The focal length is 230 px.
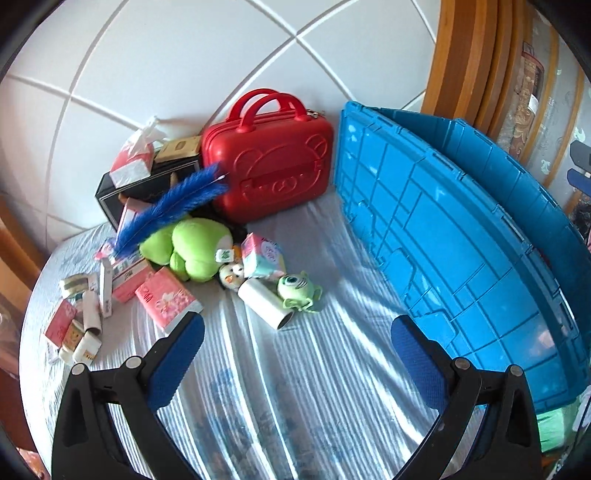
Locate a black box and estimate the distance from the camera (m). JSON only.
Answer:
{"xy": [148, 185], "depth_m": 0.414}

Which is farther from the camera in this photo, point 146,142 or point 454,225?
point 146,142

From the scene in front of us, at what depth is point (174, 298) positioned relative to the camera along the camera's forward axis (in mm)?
362

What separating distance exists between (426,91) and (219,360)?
2.976 ft

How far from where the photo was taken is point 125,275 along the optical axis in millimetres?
382

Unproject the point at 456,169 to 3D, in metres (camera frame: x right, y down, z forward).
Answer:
(0.188, -0.094, 0.204)

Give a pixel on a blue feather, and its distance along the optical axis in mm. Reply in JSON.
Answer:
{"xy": [174, 207], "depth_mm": 390}

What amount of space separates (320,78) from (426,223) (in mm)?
489

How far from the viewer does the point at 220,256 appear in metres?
0.410

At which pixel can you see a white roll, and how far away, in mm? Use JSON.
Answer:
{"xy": [266, 303], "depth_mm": 383}

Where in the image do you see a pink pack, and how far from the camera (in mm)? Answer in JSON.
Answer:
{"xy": [166, 299], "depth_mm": 359}

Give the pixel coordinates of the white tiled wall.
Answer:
[185,55]

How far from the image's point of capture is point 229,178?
0.412m

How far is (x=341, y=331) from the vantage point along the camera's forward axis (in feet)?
1.293

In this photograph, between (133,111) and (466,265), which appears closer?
(466,265)

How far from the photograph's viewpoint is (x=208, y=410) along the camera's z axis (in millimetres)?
289

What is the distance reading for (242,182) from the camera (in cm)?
44.0

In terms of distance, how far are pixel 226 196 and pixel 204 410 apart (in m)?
0.412

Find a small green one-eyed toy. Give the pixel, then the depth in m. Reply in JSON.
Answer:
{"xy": [296, 288], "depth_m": 0.390}

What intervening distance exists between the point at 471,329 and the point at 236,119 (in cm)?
56.2

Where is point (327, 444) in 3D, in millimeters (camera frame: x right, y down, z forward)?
(52, 312, 263)

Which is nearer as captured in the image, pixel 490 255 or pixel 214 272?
pixel 490 255

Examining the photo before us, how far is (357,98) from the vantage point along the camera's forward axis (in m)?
0.552
